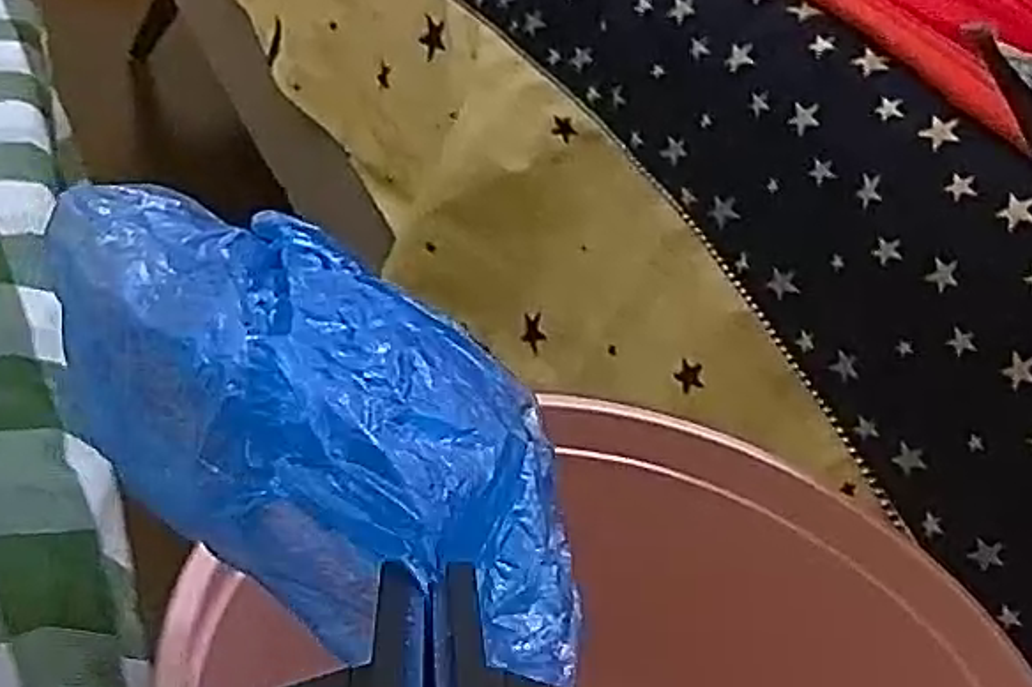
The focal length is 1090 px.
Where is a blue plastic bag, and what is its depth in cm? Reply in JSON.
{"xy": [276, 401], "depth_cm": 12.4}
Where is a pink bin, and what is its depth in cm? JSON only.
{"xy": [787, 671], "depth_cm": 33.8}
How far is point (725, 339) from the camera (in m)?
0.386
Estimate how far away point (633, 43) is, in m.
0.432
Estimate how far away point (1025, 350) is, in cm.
28.6
